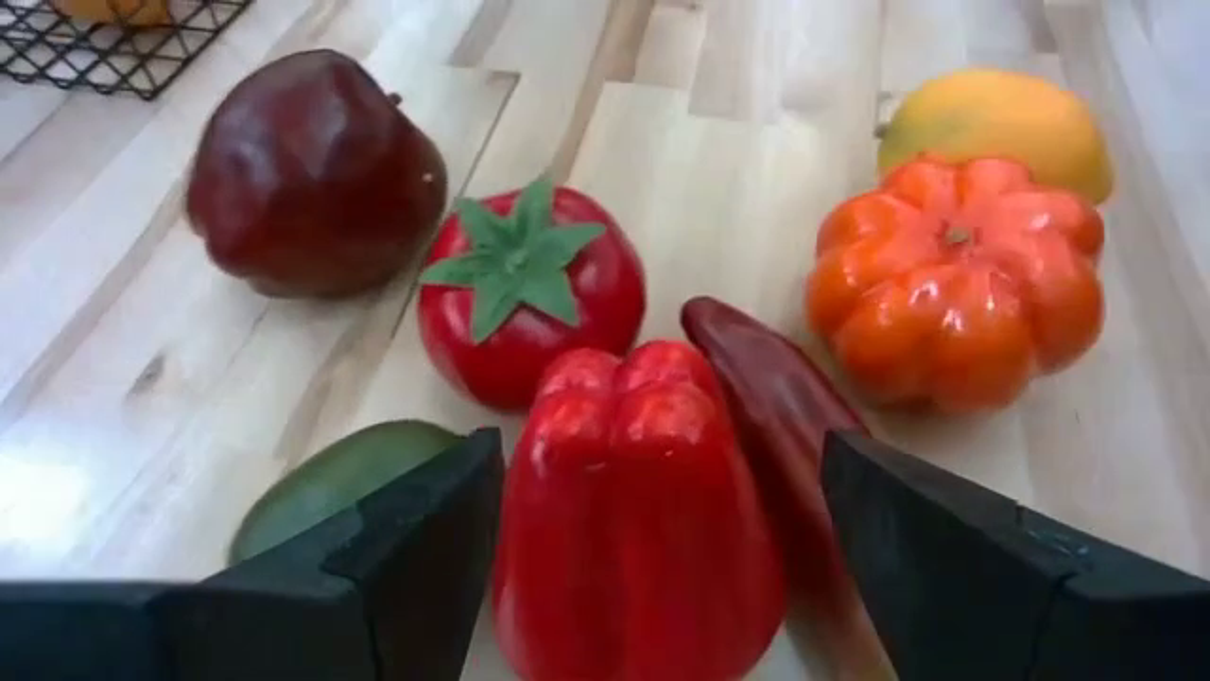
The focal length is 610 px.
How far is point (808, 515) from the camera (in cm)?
15.4
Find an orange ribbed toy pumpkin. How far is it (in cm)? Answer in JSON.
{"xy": [955, 280], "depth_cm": 16.1}
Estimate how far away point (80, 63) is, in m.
0.331
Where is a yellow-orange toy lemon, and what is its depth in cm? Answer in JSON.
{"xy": [993, 122], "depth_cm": 20.4}
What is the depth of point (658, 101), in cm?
29.7
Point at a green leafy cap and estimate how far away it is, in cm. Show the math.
Location: (528, 288)
Opposite edges: (419, 278), (585, 246)
Span in the image = sqrt((585 - 419)**2 + (278 - 246)**2) = 169 px
True span ~ 4.5 cm
Distance = focal length * true span / span in the image = 610 * 4.5 / 169 = 16.2 cm
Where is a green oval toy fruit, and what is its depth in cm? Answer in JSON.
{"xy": [337, 483], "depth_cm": 15.1}
